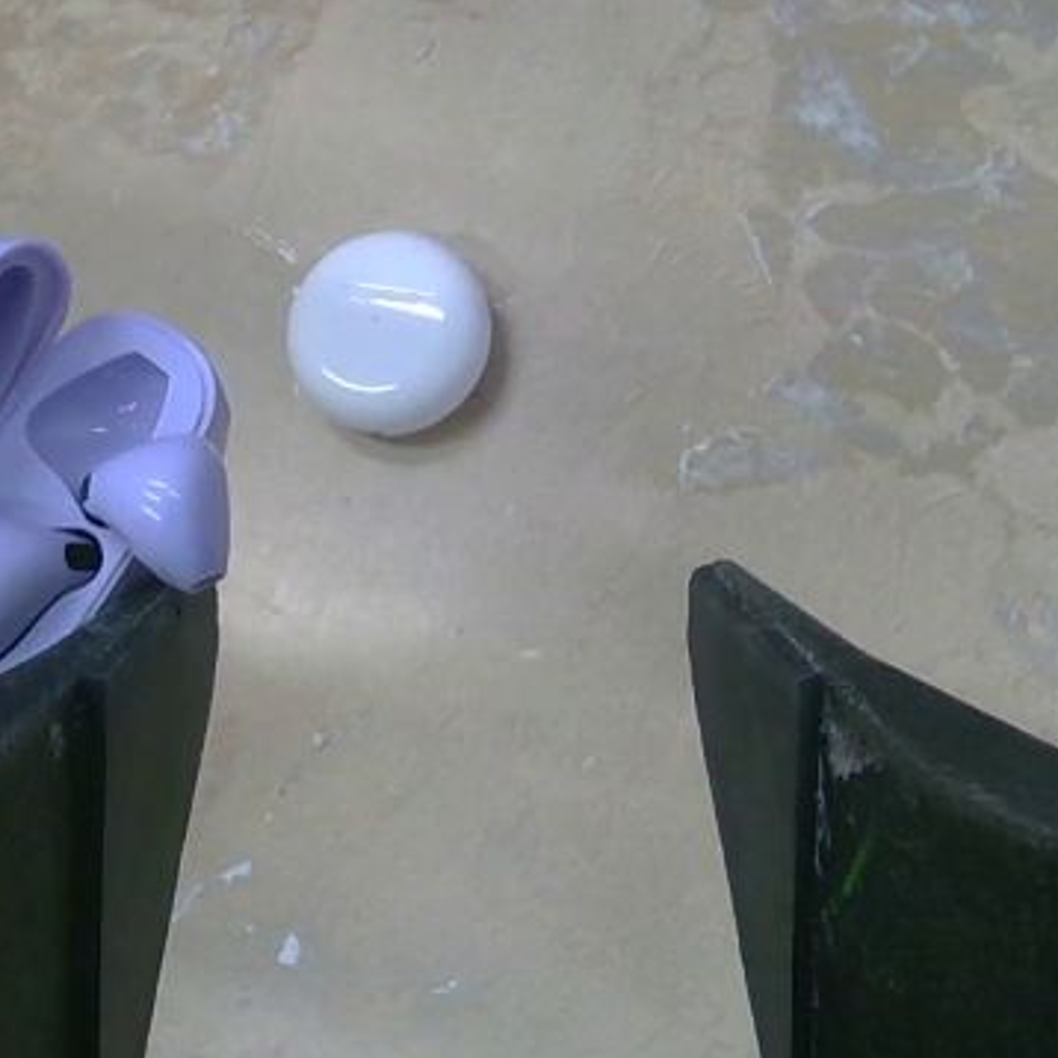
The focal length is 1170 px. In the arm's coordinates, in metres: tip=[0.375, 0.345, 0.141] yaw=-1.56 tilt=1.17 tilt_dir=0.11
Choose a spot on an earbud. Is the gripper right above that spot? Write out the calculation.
Earbud: at (161, 495)
Where the gripper would land: (578, 671)
Offset right in the image ≈ -0.019 m
Offset up in the image ≈ 0.003 m
Image right, in the arm's axes = (cos(yaw), sin(yaw)) = (cos(-1.56), sin(-1.56)) = (0.011, -1.000)
Image up, in the arm's axes = (-sin(yaw), cos(yaw)) = (1.000, 0.011)
Move = offset right * image right + offset up * image up = -0.019 * (0.011, -1.000) + 0.003 * (1.000, 0.011) = (0.003, 0.019) m
Target = tip + move = (0.375, 0.345) + (0.003, 0.019) = (0.378, 0.364) m
Length of the move = sqrt(0.003^2 + 0.019^2) = 0.019 m
Lined up (within 0.02 m)? 0.019 < 0.02, so yes
